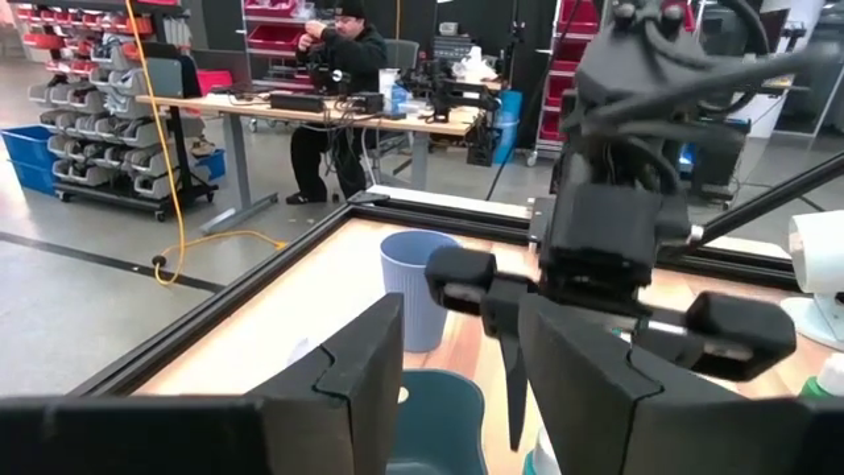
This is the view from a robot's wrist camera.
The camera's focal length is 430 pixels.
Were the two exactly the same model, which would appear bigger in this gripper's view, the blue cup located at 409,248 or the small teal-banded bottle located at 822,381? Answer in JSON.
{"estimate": "the small teal-banded bottle"}
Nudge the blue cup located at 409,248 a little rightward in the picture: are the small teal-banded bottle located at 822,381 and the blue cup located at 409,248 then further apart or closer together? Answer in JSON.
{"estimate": "closer together"}
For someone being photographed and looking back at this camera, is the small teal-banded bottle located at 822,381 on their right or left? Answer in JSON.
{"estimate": "left"}
